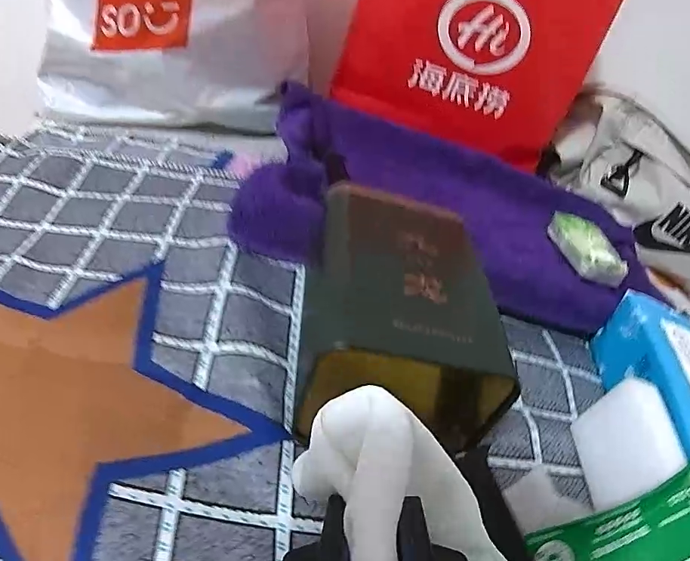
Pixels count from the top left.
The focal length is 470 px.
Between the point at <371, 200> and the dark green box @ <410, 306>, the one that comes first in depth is the dark green box @ <410, 306>.
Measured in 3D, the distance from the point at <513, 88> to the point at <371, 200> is 10.8 inches.
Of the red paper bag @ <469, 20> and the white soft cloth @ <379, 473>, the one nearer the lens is the white soft cloth.
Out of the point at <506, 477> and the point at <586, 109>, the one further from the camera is the point at <586, 109>.
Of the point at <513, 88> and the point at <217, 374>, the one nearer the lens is the point at <217, 374>.
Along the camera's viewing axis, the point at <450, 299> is 7.2 inches out.
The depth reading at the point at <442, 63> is 15.7 inches.
